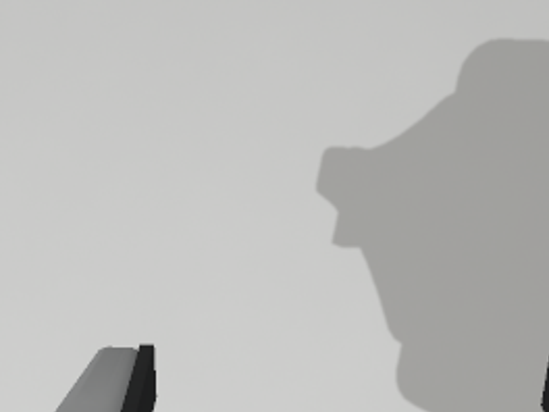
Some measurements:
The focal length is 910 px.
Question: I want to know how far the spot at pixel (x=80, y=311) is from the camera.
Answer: The depth is 0.210 metres.

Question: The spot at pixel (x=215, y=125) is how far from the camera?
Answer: About 0.217 metres from the camera.

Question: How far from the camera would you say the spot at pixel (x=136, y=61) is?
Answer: Depth: 0.221 metres.

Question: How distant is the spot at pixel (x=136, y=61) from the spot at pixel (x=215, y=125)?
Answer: Around 0.025 metres.

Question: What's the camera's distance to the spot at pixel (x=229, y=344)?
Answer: It's roughly 0.207 metres from the lens.

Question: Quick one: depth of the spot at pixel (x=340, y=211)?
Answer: Around 0.212 metres.

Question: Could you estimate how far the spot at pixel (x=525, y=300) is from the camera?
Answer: Close to 0.206 metres.

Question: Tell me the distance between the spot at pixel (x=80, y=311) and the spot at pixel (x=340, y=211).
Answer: Best guess: 0.064 metres.

